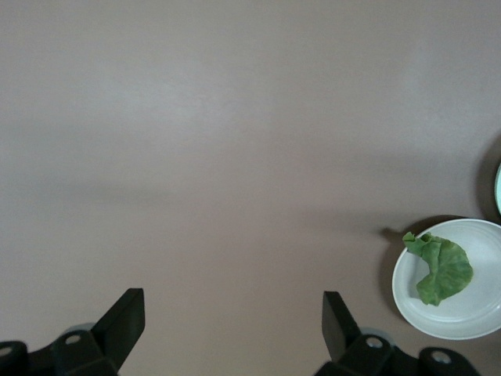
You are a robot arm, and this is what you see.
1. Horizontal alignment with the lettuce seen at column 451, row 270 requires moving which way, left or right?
right
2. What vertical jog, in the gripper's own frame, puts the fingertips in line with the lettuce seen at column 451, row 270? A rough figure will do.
down 8 centimetres
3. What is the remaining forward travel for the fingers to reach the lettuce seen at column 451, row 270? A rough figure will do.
around 29 centimetres
